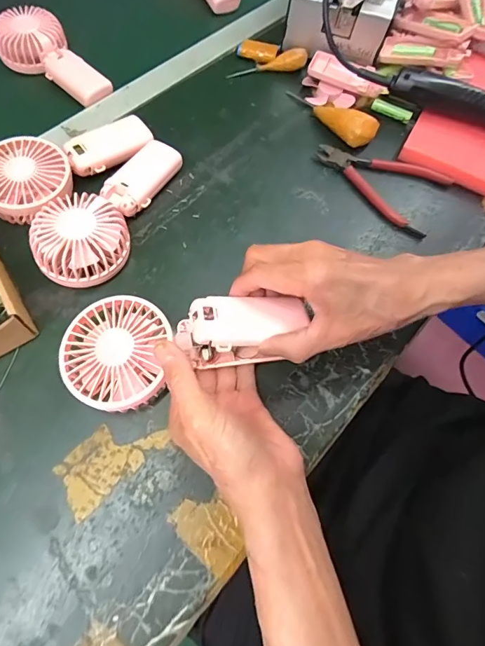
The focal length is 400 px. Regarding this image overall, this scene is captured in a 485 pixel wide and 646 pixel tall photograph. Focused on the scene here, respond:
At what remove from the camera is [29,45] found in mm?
432

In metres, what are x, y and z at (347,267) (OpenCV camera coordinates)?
(0.073, -0.044, 0.292)

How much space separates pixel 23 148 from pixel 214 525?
38.3cm

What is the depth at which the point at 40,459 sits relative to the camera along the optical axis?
12.51 inches

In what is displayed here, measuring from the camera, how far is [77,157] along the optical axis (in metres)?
0.38

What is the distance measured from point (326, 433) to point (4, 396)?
0.877ft

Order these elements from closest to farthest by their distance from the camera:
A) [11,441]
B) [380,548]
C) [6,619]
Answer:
[6,619]
[11,441]
[380,548]

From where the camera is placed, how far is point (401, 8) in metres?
0.47

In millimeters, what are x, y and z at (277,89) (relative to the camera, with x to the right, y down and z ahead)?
(44, -307, 484)

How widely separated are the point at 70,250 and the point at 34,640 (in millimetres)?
274

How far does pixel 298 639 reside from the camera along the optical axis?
250 millimetres

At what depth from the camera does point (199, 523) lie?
1.057 ft

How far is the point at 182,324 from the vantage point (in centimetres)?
33.8

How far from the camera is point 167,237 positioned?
396mm

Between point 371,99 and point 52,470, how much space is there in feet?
1.70

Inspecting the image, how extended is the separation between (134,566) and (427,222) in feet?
1.35

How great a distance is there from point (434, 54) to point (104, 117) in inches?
15.94

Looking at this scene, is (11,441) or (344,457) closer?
(11,441)

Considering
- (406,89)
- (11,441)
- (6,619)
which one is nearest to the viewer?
(6,619)

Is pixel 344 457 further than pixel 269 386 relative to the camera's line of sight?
Yes

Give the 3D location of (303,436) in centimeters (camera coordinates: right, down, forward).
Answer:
(4.6, 8.6, 35.0)

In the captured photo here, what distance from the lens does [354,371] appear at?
14.73 inches

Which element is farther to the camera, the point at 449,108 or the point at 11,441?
the point at 449,108
